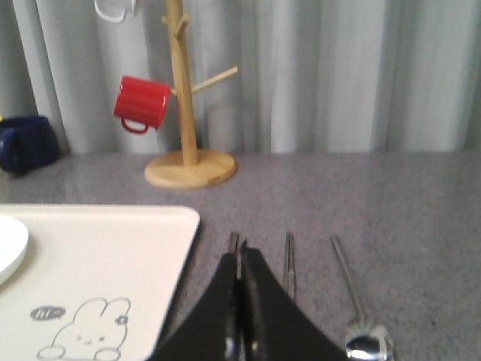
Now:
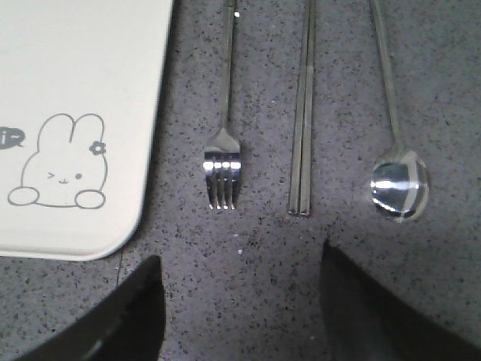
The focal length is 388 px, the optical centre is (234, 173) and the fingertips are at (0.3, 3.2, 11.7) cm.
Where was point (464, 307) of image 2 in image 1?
out of view
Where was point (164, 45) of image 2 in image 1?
[185, 259]
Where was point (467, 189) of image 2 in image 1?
[427, 353]
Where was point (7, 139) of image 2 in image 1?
[50, 314]
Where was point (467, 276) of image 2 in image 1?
out of view
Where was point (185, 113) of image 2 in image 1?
[195, 298]
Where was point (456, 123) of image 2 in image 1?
[407, 308]
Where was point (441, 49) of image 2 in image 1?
[386, 265]
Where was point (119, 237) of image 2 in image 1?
out of view
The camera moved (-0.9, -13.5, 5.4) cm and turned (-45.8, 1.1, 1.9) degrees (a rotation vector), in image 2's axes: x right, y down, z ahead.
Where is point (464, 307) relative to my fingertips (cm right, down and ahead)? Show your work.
Same point in image 1: out of view, so can't triangulate
Estimated depth ≈ 22.9 cm
Right of the camera ≈ 13.4 cm
Down from the camera ≈ 7.8 cm
Offset = (right, down, depth) - fingertips = (13.4, 7.8, 22.9) - (0.3, 3.2, 11.7) = (13.1, 4.6, 11.2) cm
Between the fingers? no
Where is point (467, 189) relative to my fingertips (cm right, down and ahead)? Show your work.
Same point in image 1: (427, 353)
Lens distortion: small
Corrected for the turn = (427, 353) rotated by (45.8, -1.1, -1.9) degrees = (414, 18)
Shift in y = 18 - 189 = -171 px
Pixels from centre = 18 - 173 = -155 px
Depth = (focal length * move down - pixels from centre * move ahead) / shift = (388 * (-13.5) - (-155) * 5.4) / (-171) = (-5238 - (-837)) / (-171) = -4401 / (-171) = 25.7 cm
Right of the camera ≈ 15.2 cm
Down from the camera ≈ 1.0 cm
Offset = (right, down, depth) - fingertips = (15.2, 1.0, 25.7) - (0.3, 3.2, 11.7) = (14.9, -2.2, 14.0) cm
Between the fingers? no
